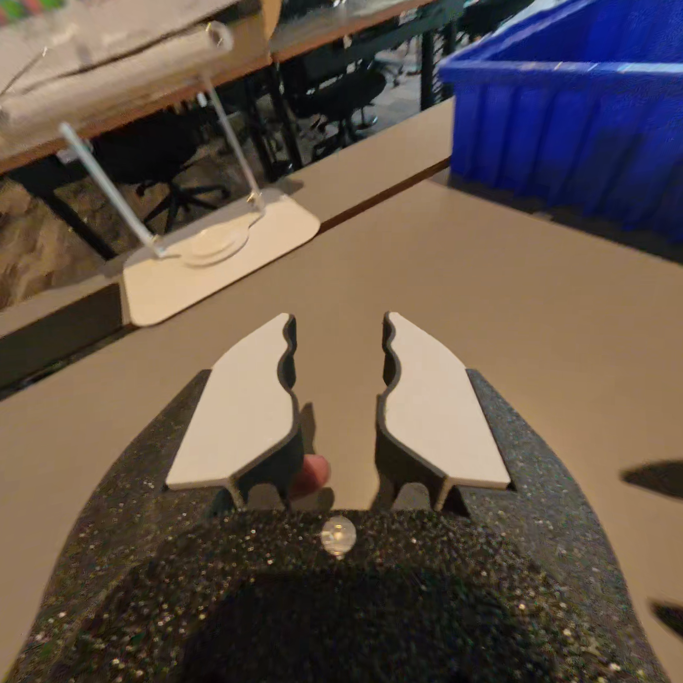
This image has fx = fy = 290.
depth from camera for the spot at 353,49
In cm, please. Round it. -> 130 cm.
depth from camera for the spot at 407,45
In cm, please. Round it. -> 357 cm.
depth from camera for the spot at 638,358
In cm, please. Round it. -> 18 cm.
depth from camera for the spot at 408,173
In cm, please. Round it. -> 37 cm.
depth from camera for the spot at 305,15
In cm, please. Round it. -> 167 cm.
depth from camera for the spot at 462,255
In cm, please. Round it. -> 26 cm.
